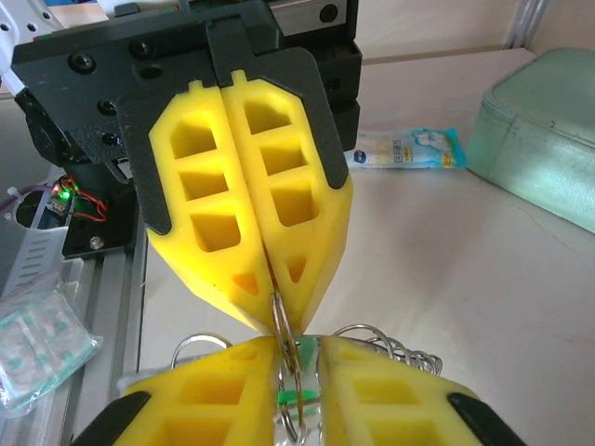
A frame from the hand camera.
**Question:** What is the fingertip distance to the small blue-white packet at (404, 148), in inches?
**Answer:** Straight-line range from the fingertips to the small blue-white packet at (404, 148): 16.1 inches.

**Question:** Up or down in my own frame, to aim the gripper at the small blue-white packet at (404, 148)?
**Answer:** For pointing at the small blue-white packet at (404, 148), the required vertical shift in the gripper frame is down.

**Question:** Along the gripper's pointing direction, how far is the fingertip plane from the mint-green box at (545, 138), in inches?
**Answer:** Only counting the approach direction, the mint-green box at (545, 138) is forward of the fingertip plane by 11.7 inches.

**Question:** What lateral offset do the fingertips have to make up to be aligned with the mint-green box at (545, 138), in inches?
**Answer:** The arm's lateral step to align the jaws with the mint-green box at (545, 138) is 9.7 inches to the right.

